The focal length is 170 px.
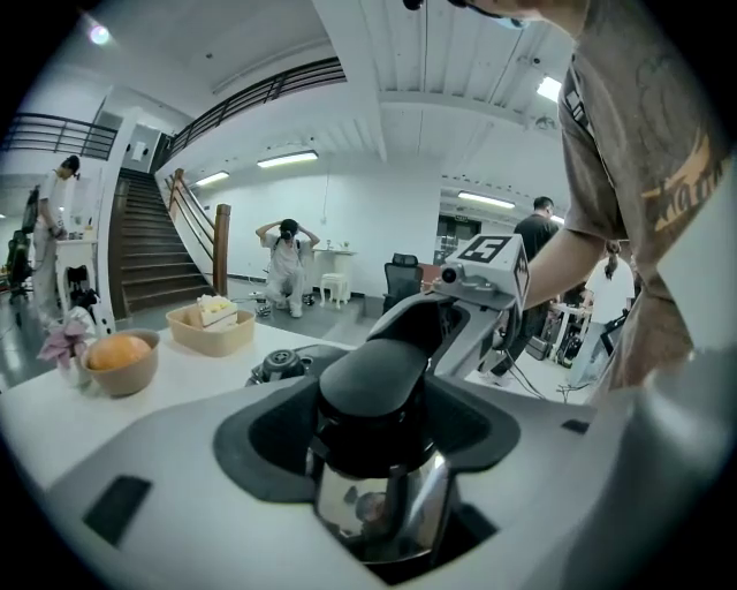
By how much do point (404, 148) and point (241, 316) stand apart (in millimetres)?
3262

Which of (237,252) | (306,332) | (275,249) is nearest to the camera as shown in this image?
(306,332)

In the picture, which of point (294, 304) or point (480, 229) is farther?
point (480, 229)

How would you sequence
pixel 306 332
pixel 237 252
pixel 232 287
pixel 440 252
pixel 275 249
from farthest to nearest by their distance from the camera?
pixel 440 252
pixel 237 252
pixel 232 287
pixel 275 249
pixel 306 332

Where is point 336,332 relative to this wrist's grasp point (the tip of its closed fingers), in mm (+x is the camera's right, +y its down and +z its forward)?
(-335, 341, 1603)

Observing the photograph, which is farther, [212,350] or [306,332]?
[306,332]

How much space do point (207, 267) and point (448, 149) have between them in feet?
17.320

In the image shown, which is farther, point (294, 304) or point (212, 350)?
point (294, 304)

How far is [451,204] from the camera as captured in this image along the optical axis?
150.86 inches

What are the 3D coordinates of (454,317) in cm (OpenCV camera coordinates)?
(9.0, 2.5, 17.2)

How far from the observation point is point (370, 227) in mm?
2779

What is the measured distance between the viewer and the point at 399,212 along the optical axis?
105.20 inches

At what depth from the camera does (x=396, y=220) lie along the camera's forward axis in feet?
8.862

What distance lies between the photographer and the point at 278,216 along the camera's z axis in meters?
2.991

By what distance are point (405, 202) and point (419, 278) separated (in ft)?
4.507

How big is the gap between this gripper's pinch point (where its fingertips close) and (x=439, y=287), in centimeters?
13.7

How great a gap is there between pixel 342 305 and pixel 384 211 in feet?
5.527

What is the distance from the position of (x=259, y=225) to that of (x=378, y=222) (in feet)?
7.975

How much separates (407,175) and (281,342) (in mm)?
3147

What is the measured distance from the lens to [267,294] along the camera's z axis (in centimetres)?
170.0

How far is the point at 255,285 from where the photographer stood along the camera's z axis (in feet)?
9.692

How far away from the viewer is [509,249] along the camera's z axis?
15.2 centimetres

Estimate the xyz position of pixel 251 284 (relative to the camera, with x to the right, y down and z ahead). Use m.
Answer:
(-2.302, -0.186, 3.018)

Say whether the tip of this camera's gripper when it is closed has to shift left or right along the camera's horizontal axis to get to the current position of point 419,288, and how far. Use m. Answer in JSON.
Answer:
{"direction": "right", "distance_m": 0.646}

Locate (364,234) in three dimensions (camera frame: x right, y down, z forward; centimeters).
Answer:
(-7.8, -99.1, 281.3)

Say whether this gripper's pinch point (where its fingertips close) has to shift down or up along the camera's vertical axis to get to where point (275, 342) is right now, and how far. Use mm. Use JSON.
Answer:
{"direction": "down", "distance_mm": 41}

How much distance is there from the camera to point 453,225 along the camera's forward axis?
4.799 metres
